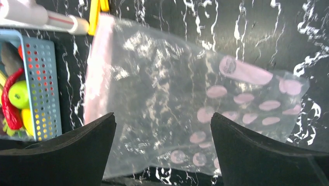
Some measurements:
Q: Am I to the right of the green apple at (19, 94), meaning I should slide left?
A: Yes
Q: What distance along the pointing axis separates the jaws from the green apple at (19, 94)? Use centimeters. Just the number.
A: 18.1
